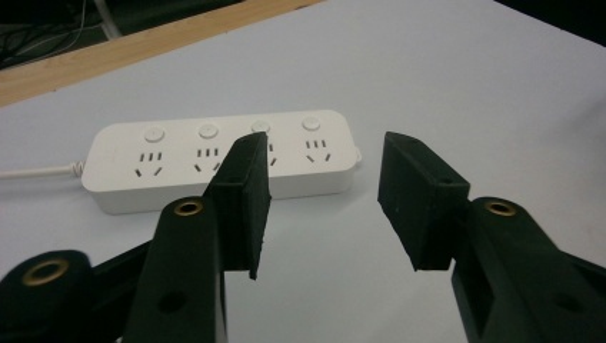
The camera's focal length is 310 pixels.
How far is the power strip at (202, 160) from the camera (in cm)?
23.2
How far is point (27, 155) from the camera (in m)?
0.269
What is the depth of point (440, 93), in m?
0.346
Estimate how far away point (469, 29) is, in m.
0.435
